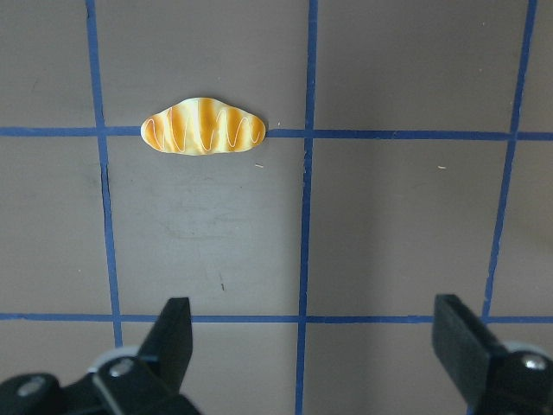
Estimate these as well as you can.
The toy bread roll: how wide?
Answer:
60 millimetres
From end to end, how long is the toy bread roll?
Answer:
135 millimetres
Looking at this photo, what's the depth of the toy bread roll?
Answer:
431 millimetres
